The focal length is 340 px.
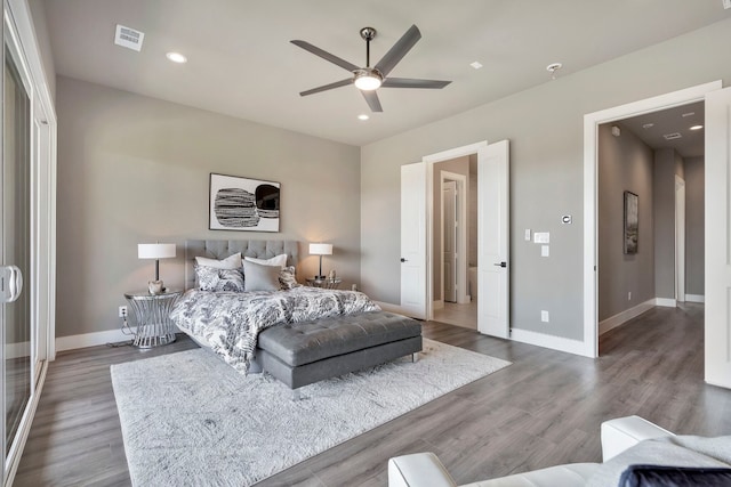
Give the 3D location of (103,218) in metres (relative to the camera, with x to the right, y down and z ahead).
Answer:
(-3.12, -0.30, 4.03)

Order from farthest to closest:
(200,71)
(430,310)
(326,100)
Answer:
(430,310), (326,100), (200,71)

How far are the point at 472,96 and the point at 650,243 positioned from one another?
502 centimetres

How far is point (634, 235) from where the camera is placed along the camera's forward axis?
18.6 ft

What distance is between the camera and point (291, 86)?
404cm

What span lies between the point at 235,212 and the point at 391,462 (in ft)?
15.2

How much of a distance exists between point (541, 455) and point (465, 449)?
427mm

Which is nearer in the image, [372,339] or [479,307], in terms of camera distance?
[372,339]

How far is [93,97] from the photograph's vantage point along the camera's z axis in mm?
3984

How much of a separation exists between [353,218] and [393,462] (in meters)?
5.66

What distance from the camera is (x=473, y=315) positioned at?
5828 mm

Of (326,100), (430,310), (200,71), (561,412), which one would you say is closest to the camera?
(561,412)

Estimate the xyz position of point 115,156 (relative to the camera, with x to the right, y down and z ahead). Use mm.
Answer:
(-3030, -1054, 4113)

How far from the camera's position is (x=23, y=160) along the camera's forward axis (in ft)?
8.09

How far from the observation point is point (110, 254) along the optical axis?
160 inches

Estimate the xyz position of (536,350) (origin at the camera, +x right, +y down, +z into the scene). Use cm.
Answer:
(195, 123, 388)

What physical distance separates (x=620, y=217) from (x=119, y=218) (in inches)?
277

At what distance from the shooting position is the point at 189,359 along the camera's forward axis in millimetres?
3496

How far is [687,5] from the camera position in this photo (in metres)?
2.65

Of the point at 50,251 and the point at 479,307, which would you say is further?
the point at 479,307

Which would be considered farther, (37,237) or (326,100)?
(326,100)

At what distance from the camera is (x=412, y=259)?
5.52m

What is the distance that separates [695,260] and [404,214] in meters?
6.33
